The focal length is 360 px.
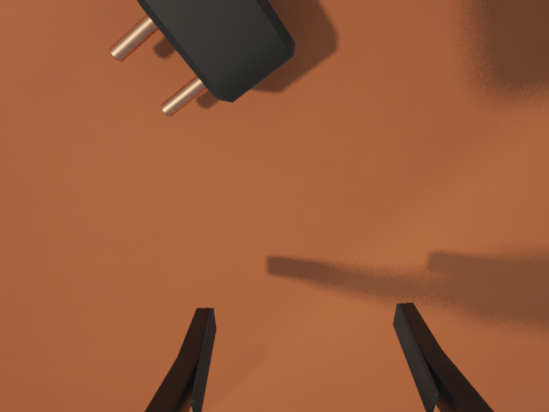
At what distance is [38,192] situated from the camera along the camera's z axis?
0.14 meters

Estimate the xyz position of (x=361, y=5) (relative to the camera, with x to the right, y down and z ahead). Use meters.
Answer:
(0.026, -0.059, 0.106)

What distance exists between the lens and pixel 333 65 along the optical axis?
4.51 inches

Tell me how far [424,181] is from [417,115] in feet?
0.09

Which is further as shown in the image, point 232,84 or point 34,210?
point 34,210

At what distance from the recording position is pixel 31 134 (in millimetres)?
124

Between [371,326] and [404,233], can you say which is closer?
[404,233]

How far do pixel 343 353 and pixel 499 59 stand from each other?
0.15 m

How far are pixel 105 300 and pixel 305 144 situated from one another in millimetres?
112

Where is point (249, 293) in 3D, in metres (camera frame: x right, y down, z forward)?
(-0.011, 0.039, 0.163)

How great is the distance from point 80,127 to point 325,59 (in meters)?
0.08

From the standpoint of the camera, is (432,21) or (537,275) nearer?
(432,21)

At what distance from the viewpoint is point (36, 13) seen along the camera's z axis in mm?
106

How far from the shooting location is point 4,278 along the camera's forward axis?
15.5 cm

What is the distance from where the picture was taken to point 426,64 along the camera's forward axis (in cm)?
11.5

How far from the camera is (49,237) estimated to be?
0.477 feet

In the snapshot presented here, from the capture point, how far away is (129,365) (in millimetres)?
185

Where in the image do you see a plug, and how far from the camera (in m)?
(210, 32), 0.086 m
